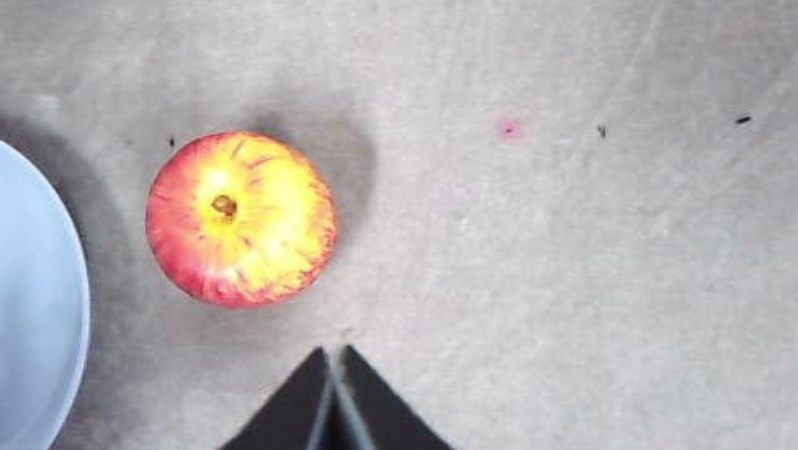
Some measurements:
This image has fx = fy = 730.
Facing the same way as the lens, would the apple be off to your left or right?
left
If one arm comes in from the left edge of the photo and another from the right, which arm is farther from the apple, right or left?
right
